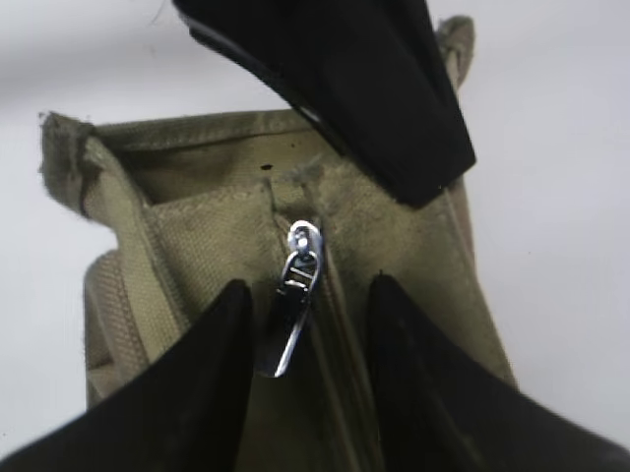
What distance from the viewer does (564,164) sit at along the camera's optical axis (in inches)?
14.06

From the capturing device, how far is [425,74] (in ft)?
0.32

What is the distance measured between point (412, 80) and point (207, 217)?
0.06 metres

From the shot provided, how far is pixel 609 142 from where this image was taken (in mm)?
366

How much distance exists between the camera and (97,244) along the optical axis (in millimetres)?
315

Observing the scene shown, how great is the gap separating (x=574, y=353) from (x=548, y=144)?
15.0 cm

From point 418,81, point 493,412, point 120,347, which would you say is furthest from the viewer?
point 120,347

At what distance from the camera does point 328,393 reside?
121 millimetres

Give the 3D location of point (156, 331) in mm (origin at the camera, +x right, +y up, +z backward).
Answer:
(-38, -27, -116)

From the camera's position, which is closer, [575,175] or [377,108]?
[377,108]

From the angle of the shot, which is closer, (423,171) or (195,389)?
(195,389)

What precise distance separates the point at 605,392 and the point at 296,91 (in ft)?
1.04

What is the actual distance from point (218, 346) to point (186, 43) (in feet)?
1.04

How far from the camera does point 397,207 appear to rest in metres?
0.12

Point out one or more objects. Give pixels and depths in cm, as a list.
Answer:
- zipper (331, 294): 11.8 cm

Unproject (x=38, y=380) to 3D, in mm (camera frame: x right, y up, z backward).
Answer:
(-167, -97, -293)

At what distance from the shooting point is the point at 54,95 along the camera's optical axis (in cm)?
33.5

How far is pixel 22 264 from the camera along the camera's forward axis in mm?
309
